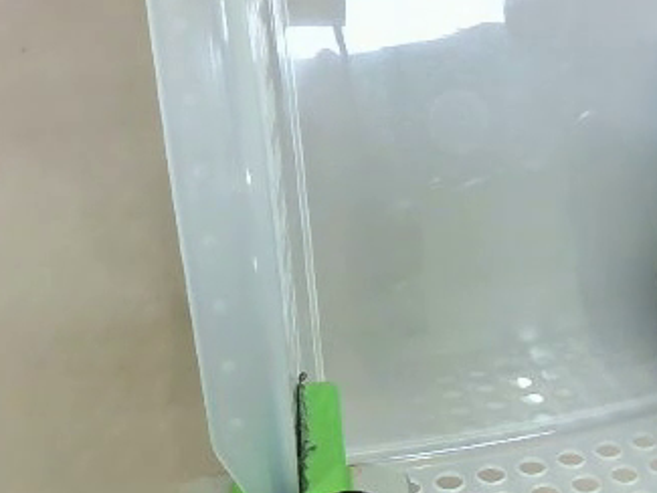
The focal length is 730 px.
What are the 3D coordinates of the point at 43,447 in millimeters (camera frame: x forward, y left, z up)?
(218, 90, -66)

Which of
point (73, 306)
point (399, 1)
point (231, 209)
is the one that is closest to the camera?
point (231, 209)

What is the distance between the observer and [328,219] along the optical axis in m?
0.194

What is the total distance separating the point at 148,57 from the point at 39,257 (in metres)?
0.066

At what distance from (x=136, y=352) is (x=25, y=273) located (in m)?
0.040

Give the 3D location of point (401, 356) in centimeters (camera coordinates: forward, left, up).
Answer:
(21.3, -2.2, -3.2)

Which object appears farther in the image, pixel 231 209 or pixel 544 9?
pixel 544 9

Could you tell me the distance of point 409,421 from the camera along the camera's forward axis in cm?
21.6

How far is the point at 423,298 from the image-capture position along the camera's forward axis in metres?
0.203

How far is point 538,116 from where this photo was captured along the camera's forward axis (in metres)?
0.189

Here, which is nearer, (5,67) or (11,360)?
(5,67)

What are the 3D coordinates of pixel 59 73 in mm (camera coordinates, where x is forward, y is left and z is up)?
(183, 71, 46)

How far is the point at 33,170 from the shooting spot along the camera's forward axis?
0.190 m

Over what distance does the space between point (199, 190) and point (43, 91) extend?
0.368 ft

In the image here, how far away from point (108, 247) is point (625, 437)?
16.6 cm

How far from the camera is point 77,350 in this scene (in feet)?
0.681

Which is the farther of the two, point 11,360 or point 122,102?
point 11,360

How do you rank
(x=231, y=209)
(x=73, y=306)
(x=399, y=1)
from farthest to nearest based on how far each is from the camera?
(x=73, y=306), (x=399, y=1), (x=231, y=209)

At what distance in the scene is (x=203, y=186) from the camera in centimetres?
9.5

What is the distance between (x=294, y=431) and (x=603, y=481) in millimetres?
126

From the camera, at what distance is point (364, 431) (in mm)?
216

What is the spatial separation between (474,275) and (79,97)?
118mm

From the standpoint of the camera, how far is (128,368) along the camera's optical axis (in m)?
0.210
